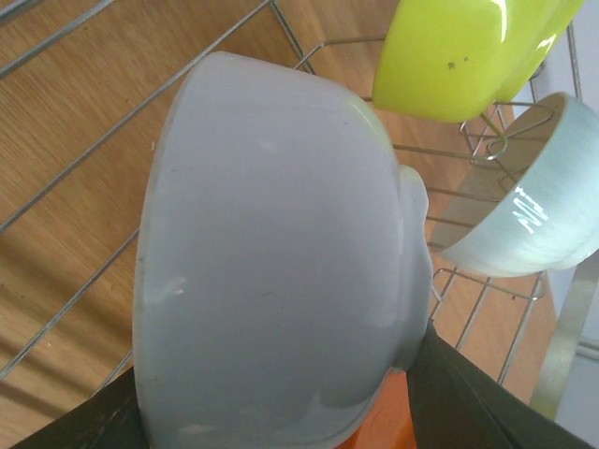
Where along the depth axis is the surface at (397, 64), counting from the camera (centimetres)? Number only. 14.7
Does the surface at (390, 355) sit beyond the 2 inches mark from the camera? yes
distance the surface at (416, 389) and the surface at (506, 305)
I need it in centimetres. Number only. 42.0
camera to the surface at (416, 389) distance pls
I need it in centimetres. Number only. 9.5
